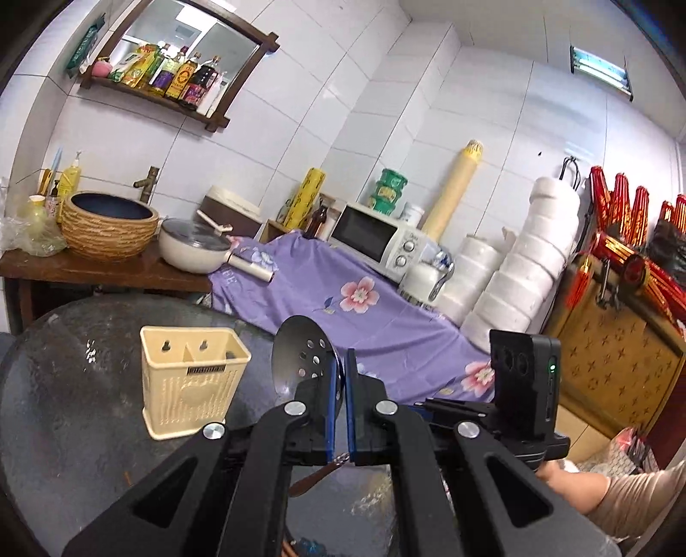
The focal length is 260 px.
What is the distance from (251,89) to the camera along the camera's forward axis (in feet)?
3.082

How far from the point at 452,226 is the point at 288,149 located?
1.006 m

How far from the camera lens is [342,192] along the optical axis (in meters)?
1.429

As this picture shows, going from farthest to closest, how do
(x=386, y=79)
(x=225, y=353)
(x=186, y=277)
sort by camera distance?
(x=386, y=79) → (x=186, y=277) → (x=225, y=353)

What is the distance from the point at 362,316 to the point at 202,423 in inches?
30.16

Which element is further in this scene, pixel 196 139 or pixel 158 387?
pixel 196 139

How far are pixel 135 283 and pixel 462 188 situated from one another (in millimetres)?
1510

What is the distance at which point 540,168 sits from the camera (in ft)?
3.402

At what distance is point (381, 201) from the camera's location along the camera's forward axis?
49.70 inches

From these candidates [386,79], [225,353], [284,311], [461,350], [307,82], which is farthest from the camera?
[386,79]

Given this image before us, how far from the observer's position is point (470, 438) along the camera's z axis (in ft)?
0.202

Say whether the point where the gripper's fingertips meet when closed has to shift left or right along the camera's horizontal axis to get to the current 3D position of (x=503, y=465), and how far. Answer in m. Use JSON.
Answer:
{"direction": "right", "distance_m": 0.044}

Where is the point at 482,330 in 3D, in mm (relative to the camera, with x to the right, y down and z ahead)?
(491, 144, 819)

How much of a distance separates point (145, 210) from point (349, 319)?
91.7 cm

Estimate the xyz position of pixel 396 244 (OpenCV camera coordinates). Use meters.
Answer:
(0.236, -0.195, 1.125)

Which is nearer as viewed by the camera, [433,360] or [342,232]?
[433,360]

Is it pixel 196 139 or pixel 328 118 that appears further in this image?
pixel 328 118

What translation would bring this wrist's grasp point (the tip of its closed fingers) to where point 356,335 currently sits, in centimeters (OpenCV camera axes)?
(5.1, 13.6, 83.9)

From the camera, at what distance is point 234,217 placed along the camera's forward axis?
40.10 inches

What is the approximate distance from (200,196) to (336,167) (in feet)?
2.655

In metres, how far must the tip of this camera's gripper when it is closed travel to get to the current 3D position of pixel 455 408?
0.157

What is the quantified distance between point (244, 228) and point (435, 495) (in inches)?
46.83

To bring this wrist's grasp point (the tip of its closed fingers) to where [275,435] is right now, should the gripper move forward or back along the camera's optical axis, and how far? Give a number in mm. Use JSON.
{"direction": "back", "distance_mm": 64}

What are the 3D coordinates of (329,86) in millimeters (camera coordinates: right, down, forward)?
(-74, -1207, 1223)

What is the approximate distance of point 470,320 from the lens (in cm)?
88.7

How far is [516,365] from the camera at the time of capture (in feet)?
0.538

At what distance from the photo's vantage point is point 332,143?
149.4cm
